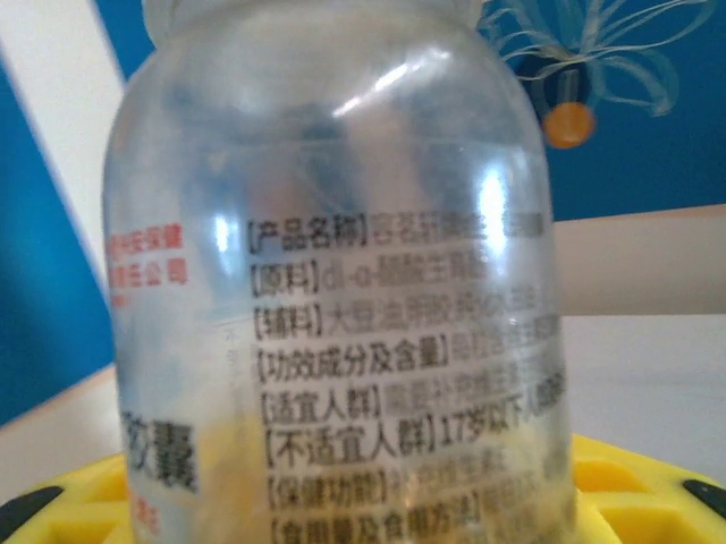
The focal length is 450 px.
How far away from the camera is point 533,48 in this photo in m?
0.59

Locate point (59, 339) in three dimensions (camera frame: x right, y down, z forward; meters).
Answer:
(-0.335, 0.075, 0.487)

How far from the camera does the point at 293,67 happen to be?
5.5 cm

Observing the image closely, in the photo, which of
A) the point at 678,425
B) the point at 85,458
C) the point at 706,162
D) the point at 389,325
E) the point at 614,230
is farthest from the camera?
the point at 614,230

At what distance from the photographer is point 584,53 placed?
566 mm

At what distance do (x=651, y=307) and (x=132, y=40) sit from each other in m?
0.80

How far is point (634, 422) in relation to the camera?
41.4 centimetres

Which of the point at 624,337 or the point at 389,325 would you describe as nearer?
the point at 389,325

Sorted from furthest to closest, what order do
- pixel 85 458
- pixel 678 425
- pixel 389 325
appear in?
pixel 85 458, pixel 678 425, pixel 389 325

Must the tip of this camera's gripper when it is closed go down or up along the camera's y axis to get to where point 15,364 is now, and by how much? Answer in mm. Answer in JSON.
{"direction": "down", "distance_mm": 60}

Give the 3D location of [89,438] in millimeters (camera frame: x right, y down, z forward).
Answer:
(-314, 191, 505)

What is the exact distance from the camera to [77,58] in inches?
20.63

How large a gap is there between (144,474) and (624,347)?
59.1cm

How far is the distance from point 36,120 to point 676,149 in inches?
29.80

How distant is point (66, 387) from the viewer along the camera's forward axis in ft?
1.60

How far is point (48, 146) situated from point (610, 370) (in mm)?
677

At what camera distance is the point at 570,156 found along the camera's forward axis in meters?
0.62

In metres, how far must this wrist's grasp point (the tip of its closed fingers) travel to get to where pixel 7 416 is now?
0.51

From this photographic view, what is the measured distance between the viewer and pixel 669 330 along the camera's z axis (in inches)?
21.36

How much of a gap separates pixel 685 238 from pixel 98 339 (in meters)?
0.75

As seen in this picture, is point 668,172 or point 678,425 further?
point 668,172

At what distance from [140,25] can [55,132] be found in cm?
20.1

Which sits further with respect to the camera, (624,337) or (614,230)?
(614,230)

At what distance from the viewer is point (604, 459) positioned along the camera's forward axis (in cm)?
7.0

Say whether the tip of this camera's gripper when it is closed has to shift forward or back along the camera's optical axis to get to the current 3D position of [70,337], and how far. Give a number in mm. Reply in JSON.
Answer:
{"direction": "forward", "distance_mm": 404}

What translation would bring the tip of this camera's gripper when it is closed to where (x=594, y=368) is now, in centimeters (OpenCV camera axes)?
(26.4, 7.7, 41.4)

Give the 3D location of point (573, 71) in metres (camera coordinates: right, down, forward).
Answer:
(0.276, -0.262, 0.581)
